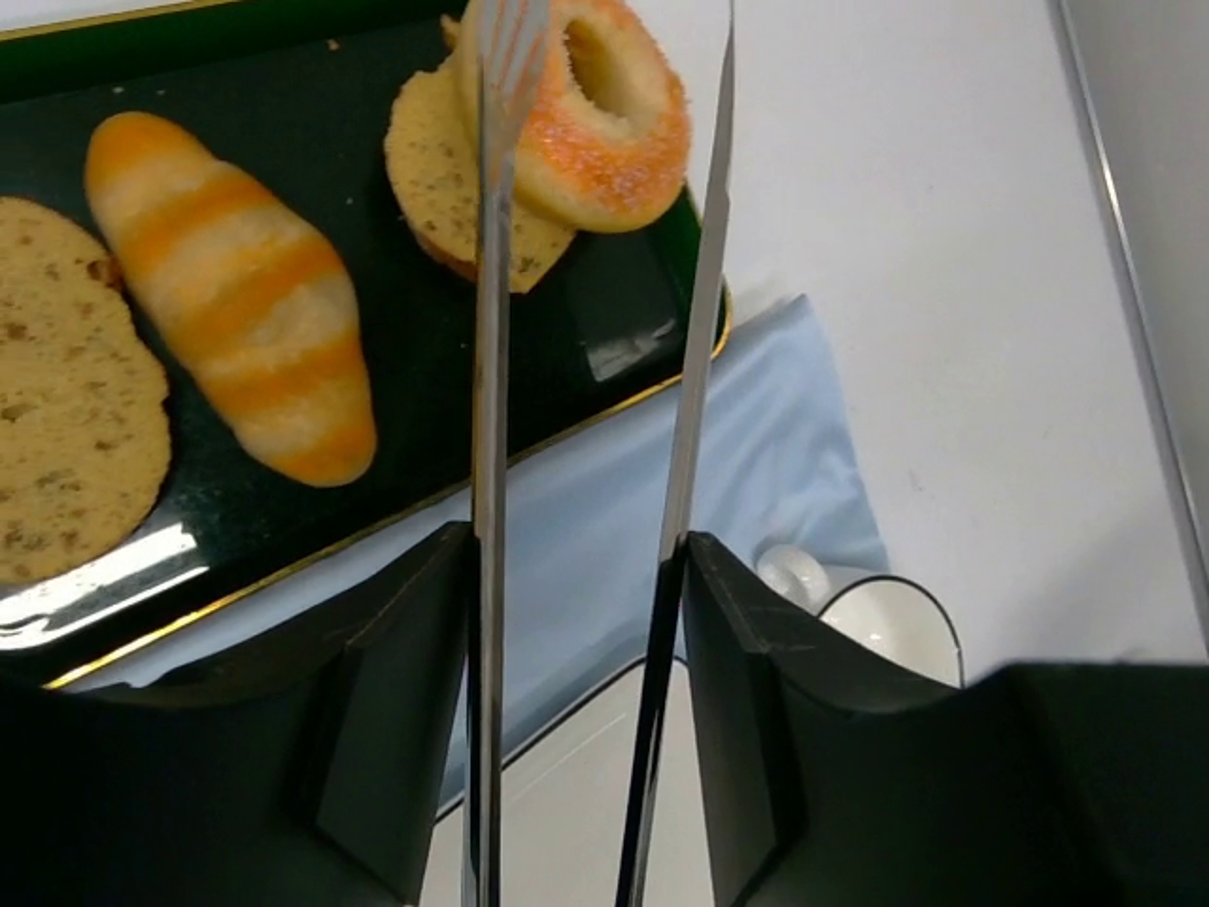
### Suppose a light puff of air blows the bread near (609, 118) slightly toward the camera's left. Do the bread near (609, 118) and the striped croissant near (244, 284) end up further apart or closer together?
closer together

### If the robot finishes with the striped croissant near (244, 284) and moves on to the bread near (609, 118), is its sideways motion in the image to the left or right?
right

